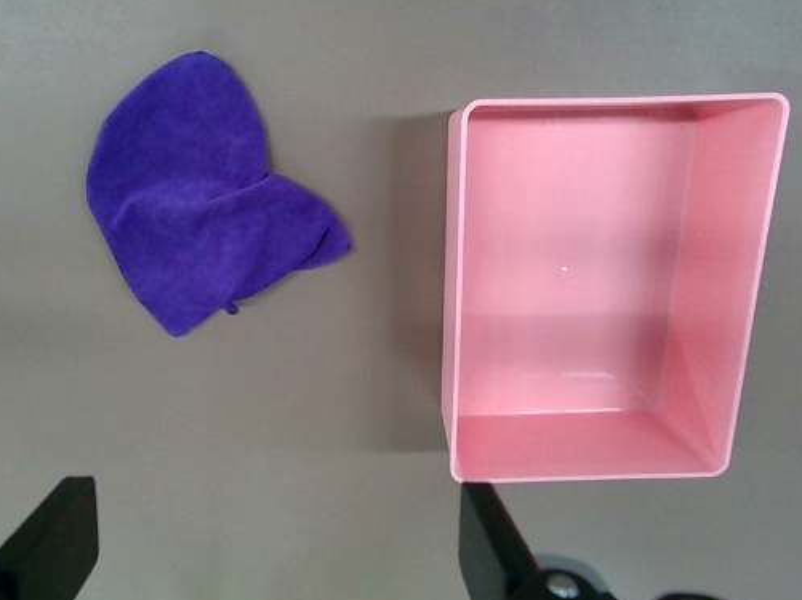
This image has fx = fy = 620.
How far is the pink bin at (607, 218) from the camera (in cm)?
54.1
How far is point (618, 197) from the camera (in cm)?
56.6
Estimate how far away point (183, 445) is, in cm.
63.8
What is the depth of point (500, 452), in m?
0.56
